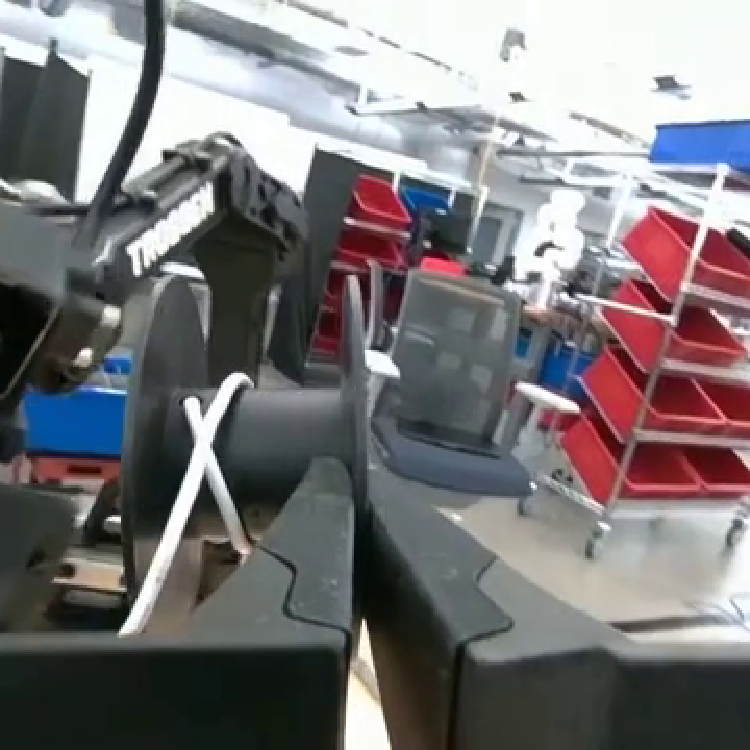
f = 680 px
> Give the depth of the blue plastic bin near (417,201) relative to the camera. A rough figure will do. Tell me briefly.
Approximately 529 centimetres.
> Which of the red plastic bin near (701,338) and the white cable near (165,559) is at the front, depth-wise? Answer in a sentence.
Pretty sure it's the white cable.
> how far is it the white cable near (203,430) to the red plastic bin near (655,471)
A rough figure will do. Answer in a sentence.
They're about 353 centimetres apart.
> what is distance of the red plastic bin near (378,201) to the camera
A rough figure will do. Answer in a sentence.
That's 497 centimetres.
